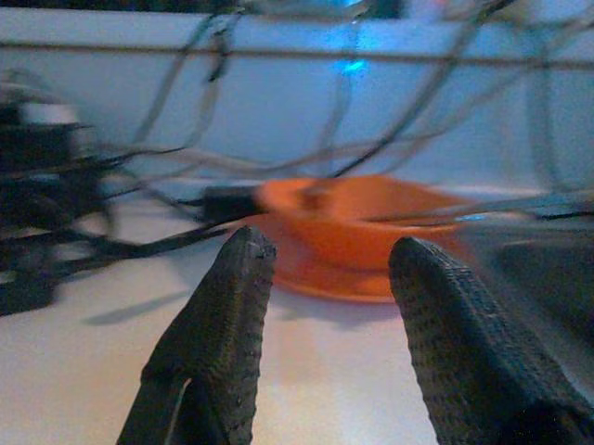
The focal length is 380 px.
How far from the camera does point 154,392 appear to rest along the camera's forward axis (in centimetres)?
5.8

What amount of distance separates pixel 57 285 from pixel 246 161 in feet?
0.900

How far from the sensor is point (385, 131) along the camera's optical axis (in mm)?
465

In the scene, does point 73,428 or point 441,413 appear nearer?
point 441,413

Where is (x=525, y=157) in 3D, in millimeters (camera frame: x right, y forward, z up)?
(299, 480, 88)

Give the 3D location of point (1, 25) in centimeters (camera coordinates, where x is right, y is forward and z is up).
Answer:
(-35.0, 43.9, 23.7)

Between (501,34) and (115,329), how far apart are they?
48.9cm

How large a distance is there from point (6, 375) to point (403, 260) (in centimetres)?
22.5

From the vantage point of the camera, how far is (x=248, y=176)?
493mm

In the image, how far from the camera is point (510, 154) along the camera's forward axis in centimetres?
47.9

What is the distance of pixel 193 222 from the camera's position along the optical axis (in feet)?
1.421

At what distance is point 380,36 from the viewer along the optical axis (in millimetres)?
429

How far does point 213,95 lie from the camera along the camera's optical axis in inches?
18.14

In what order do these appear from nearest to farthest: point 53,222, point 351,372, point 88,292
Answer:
point 351,372
point 88,292
point 53,222

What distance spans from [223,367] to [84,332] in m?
0.223

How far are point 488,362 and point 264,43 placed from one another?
44.9 cm

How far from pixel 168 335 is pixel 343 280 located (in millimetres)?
239

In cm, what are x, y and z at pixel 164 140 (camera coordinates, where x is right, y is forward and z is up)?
(-17.2, 48.2, 10.9)

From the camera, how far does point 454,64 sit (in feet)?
1.439

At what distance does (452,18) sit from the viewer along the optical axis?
0.456 meters

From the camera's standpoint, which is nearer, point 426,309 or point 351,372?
point 426,309

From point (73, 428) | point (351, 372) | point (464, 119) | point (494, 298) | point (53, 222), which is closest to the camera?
point (494, 298)

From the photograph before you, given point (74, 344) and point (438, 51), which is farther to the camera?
point (438, 51)
